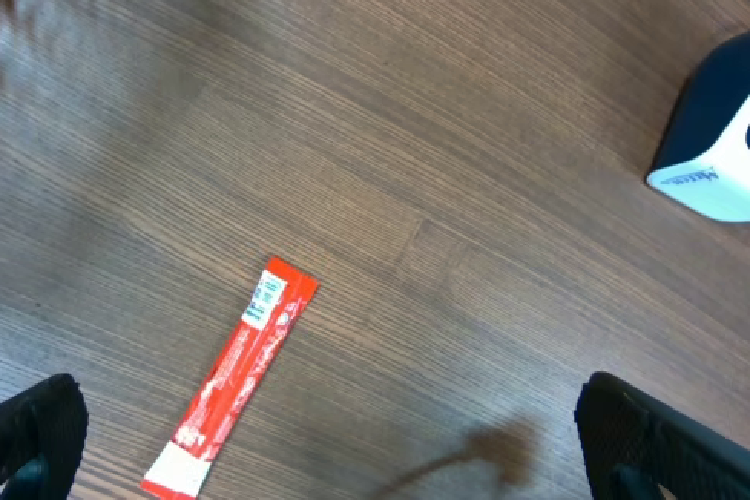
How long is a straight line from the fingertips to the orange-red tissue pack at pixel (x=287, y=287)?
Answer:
roughly 0.221 m
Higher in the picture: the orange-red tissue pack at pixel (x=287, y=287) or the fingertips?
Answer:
the orange-red tissue pack at pixel (x=287, y=287)
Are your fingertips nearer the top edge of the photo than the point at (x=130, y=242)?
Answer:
no
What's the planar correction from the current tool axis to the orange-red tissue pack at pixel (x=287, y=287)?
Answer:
0.029 m to the left; 0.101 m down
